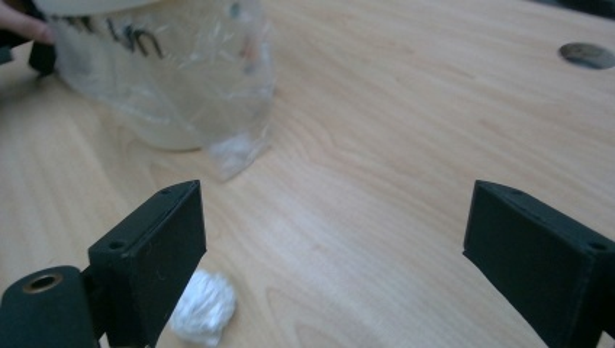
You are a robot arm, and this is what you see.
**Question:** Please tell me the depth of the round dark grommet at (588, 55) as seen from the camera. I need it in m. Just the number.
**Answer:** 0.316

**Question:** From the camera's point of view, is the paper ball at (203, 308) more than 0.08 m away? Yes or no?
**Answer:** Yes.

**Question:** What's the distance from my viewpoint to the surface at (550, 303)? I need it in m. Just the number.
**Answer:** 0.068

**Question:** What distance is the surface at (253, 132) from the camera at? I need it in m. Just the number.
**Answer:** 0.267

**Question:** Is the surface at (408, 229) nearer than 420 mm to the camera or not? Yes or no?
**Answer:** Yes.

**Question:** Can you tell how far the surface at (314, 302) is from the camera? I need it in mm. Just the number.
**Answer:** 189

